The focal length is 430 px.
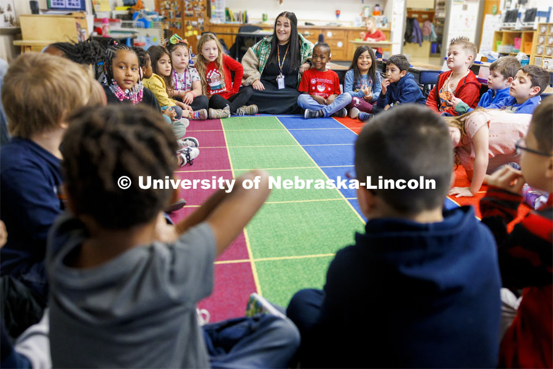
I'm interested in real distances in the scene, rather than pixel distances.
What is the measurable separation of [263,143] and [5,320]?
8.56 ft

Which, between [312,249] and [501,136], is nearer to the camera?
[312,249]

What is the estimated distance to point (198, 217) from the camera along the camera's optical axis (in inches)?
40.7

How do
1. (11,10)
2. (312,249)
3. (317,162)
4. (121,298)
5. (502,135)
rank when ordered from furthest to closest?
(11,10) → (317,162) → (502,135) → (312,249) → (121,298)

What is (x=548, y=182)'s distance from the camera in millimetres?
1214

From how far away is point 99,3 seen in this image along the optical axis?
7.72m

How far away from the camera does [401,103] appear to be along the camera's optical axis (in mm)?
4328

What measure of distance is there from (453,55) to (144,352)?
367cm

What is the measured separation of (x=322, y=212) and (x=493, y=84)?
2230 mm

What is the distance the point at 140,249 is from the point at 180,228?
0.39 metres

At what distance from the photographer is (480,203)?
1.30m

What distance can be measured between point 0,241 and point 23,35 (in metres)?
6.03

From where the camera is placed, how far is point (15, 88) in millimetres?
1287

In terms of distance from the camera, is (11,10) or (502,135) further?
(11,10)

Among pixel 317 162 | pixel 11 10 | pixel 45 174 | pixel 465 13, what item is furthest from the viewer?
pixel 465 13

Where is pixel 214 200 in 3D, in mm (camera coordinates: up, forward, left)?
(-37, 1014, 146)

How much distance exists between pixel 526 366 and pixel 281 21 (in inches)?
175

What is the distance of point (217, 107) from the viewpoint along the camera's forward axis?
4.71 meters

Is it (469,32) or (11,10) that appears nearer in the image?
(11,10)

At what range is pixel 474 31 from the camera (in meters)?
9.84

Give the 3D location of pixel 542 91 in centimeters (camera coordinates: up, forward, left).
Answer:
(69, 321, -199)

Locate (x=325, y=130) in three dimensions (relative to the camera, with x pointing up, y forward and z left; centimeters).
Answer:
(53, 416, -47)

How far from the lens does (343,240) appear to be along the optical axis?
199 centimetres
